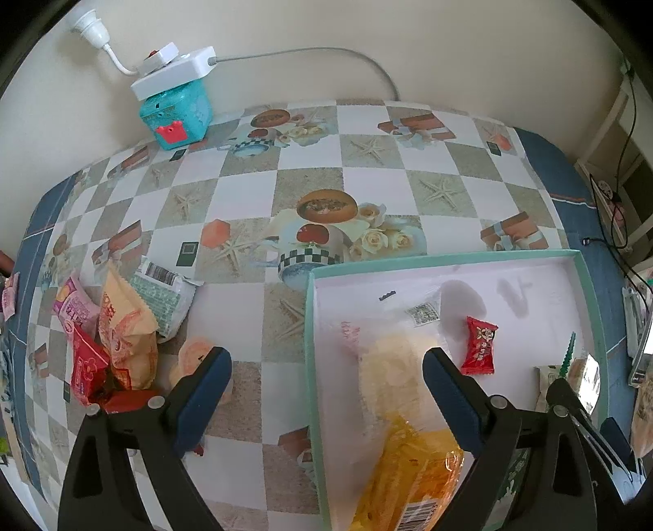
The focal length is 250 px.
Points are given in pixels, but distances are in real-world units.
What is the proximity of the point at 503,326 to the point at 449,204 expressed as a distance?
12.5 cm

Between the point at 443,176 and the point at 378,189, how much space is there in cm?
8.1

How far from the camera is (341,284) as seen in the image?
0.171 m

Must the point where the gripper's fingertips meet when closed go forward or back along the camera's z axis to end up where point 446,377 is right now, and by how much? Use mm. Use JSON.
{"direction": "back", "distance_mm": 46}

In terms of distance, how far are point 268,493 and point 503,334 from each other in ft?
0.732

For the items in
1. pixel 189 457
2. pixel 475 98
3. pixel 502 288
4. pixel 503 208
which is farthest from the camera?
pixel 475 98

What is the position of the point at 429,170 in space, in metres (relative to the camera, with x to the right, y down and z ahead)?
(0.111, -0.117, 0.233)

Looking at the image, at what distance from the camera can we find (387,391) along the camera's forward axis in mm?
120

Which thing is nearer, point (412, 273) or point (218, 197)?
point (412, 273)

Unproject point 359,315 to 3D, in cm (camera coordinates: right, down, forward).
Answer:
(2.2, 2.3, 16.1)

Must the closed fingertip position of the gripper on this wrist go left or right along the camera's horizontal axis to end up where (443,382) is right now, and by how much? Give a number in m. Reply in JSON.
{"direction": "right", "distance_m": 0.047}

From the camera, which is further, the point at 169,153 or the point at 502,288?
the point at 169,153

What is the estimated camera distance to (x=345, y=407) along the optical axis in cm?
15.3

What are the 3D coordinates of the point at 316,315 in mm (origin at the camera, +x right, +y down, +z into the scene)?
(-6, 23, 166)

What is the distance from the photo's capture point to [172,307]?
0.542 feet

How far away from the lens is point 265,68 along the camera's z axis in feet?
0.784

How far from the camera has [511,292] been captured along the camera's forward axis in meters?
0.180

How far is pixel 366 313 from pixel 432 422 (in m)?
0.080

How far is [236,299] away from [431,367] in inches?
5.86

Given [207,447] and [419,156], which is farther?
[419,156]

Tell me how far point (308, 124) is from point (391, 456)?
332mm

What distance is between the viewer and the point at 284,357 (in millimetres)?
171

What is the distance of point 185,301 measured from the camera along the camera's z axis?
0.178m

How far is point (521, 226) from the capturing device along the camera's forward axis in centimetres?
20.6

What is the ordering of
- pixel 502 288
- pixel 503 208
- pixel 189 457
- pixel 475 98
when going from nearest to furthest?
1. pixel 189 457
2. pixel 502 288
3. pixel 503 208
4. pixel 475 98

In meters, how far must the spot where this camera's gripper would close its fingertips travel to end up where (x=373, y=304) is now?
0.049

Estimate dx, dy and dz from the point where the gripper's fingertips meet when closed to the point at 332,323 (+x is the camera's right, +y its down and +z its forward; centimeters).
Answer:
(0.5, -0.6, 3.5)
